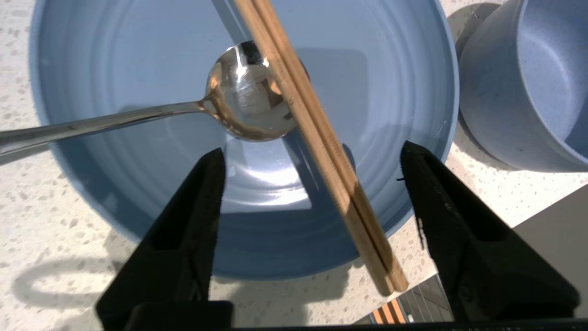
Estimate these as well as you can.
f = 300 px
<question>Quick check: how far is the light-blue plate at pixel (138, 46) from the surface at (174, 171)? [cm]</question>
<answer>7.0 centimetres</answer>
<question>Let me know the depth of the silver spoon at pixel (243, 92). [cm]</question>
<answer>16.5 centimetres</answer>
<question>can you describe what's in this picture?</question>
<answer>a black gripper is over a blue plate with a metal spoon and a pair of wooden sticks across it, next to a blue cup-like container on a speckled surface.</answer>
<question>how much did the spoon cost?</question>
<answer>i can't tell the spoon's price from a photo.</answer>
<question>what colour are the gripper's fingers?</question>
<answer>the gripper's fingers are black.</answer>
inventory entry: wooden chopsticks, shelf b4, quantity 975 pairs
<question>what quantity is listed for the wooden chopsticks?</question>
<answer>975 pairs</answer>
